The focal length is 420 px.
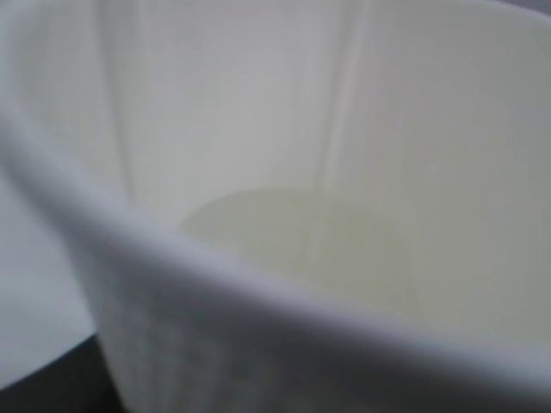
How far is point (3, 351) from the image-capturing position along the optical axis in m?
0.20

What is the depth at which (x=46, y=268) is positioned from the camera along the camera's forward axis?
247 millimetres

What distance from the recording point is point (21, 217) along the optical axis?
11.01 inches

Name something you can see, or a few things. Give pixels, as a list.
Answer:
- cup [283, 171]

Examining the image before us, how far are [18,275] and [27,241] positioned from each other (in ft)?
0.10

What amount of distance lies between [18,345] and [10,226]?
92mm

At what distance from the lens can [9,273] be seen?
238 millimetres

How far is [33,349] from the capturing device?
20.6cm

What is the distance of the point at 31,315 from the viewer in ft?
0.72

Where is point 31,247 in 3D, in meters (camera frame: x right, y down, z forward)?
(-0.148, 0.033, 0.258)

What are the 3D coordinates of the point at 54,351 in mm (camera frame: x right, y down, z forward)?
(-107, 77, 208)

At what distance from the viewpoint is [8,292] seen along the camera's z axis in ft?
0.75

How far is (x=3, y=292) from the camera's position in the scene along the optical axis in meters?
0.23
